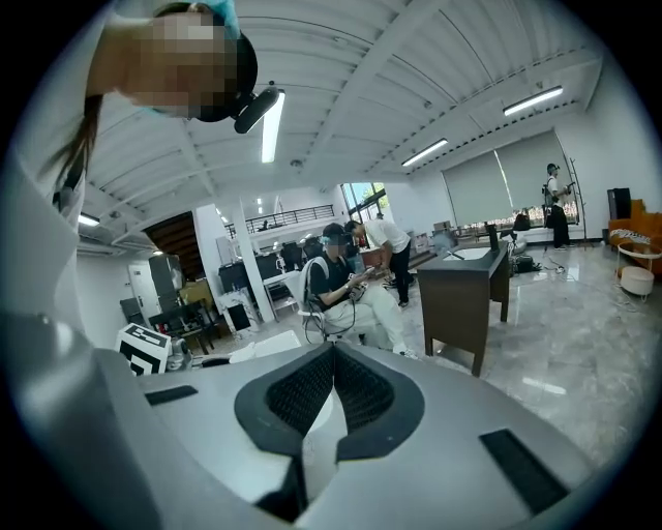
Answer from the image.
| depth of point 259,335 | 2.33 m |
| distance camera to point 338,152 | 2.78 m |
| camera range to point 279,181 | 3.05 m |
